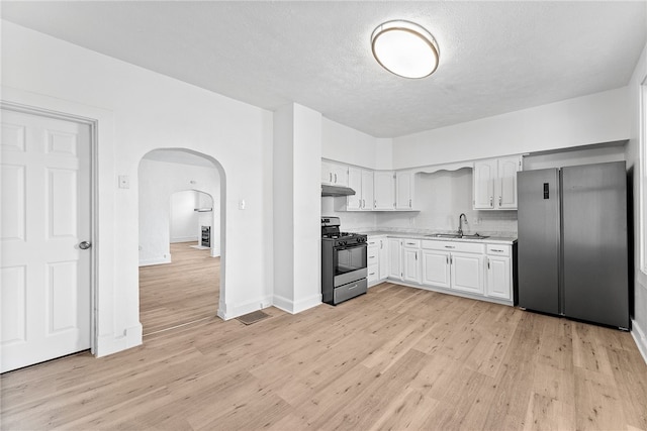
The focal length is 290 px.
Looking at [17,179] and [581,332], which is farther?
[581,332]

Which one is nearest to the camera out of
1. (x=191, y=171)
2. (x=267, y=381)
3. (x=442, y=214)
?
(x=267, y=381)

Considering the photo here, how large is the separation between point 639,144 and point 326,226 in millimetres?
3443

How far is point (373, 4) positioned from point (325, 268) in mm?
3020

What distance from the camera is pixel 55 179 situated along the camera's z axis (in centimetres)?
244

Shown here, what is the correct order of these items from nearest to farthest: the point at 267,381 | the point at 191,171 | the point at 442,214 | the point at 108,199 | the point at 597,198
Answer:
1. the point at 267,381
2. the point at 108,199
3. the point at 597,198
4. the point at 442,214
5. the point at 191,171

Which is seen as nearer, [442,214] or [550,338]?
[550,338]

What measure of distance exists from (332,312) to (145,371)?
6.70ft

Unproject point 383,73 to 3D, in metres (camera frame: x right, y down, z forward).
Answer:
(0.61, -1.44, 2.88)

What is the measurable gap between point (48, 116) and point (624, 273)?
569 cm

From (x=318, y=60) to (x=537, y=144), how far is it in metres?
3.17

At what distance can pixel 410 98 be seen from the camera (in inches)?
138

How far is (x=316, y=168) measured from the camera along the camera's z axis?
156 inches

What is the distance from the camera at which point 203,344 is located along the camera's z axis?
9.07ft

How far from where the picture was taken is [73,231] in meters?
2.53

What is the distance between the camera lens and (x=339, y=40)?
2.35 metres

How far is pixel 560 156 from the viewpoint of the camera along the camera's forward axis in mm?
4012

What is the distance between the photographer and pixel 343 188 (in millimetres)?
4426

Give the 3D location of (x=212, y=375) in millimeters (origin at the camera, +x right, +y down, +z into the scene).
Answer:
(-869, 1262, 2238)

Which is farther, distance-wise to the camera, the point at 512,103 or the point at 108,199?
the point at 512,103

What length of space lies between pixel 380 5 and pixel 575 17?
1448 millimetres

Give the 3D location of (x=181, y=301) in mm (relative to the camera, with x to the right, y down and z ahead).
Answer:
(-2043, 1236, 4102)

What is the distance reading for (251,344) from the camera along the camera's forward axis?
9.04 feet
